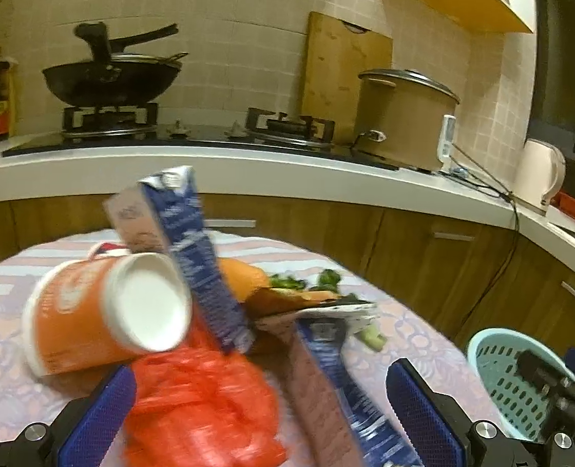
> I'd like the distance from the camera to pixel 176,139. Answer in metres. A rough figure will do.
0.47 metres
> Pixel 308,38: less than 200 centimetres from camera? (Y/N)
Y
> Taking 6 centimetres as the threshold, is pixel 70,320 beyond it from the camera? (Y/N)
Y
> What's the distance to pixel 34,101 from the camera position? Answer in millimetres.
661 millimetres
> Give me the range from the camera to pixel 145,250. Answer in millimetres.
172 millimetres
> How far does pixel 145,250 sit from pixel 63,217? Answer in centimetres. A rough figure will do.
29 centimetres
